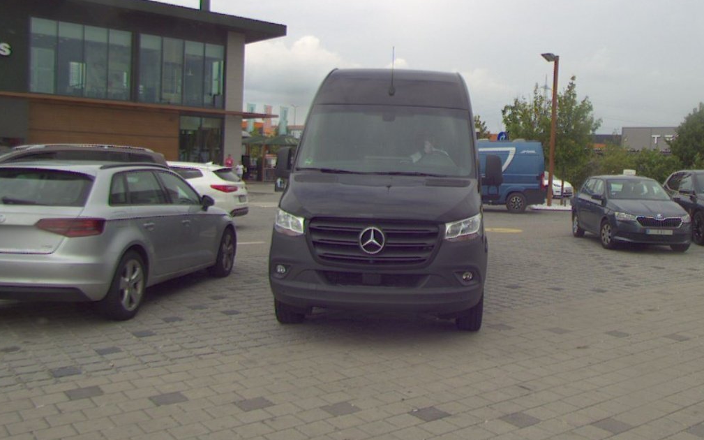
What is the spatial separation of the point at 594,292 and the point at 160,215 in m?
5.14

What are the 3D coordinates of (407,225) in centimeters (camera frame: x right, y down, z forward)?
(46, 4, 571)

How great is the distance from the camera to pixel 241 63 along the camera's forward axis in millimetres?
42521

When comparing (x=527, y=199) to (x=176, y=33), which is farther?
(x=176, y=33)

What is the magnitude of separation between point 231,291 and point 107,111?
3316 cm

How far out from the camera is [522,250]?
12371mm

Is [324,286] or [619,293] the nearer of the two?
[324,286]

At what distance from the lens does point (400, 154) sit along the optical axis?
7.87 meters

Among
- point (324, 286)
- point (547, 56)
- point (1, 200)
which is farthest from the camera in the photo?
point (547, 56)

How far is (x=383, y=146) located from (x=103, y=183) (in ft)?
9.77

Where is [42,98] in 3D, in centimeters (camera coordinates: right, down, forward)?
(-1546, -599, 3680)

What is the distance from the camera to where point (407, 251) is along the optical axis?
567 centimetres

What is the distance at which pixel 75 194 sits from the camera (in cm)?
648

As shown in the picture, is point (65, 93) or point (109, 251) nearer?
point (109, 251)

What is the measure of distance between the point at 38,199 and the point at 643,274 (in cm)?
797

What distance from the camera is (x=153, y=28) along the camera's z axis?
130 feet

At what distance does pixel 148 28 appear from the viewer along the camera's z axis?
39365mm

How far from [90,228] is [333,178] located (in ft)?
6.72

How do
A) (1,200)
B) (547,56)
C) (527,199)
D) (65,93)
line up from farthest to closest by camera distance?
1. (65,93)
2. (547,56)
3. (527,199)
4. (1,200)

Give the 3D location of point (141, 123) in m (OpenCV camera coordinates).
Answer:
(-11.48, -5.20, 39.68)

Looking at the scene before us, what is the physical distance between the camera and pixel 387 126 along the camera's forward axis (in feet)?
26.4

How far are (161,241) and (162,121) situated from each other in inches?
1356

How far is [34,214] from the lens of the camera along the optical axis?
20.4ft
